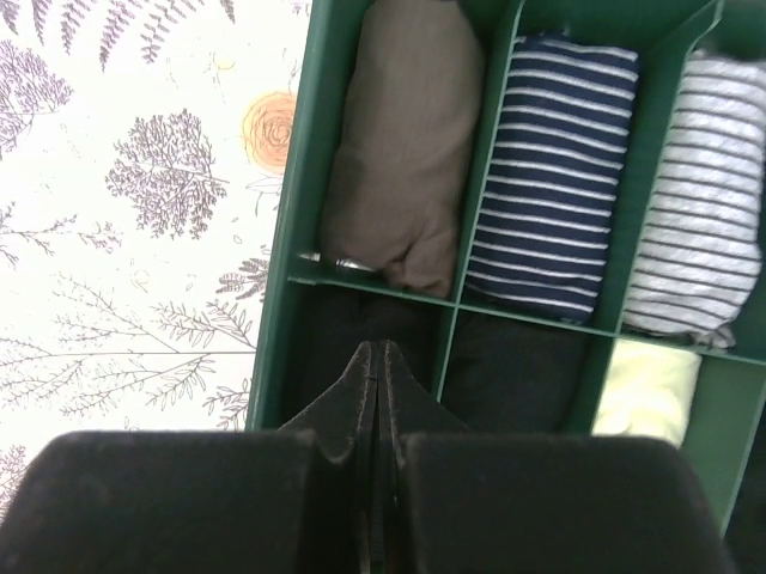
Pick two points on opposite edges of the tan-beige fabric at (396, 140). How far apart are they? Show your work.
Actual size ≈ 4.9 cm
Edge pixels: (342, 132), (470, 152)
Size in pixels = √((470 - 342)² + (152 - 132)²) = 130 px
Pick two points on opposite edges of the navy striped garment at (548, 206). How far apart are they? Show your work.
Actual size ≈ 9.7 cm
Edge pixels: (527, 308), (582, 46)
Size in pixels = √((582 - 527)² + (308 - 46)²) = 268 px
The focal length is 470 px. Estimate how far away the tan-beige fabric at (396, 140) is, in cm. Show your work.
Distance = focal length · actual size / size in pixels = 470 · 4.9 / 130 = 17.7 cm
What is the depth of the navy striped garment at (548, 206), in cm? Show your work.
Distance = focal length · actual size / size in pixels = 470 · 9.7 / 268 = 17.0 cm
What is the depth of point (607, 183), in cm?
17.8
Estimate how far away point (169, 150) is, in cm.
23.0
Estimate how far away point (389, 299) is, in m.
0.174
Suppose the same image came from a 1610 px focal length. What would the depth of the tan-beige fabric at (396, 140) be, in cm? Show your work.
Distance = focal length · actual size / size in pixels = 1610 · 4.9 / 130 = 60.7 cm
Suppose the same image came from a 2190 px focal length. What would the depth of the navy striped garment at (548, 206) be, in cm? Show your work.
Distance = focal length · actual size / size in pixels = 2190 · 9.7 / 268 = 79.3 cm
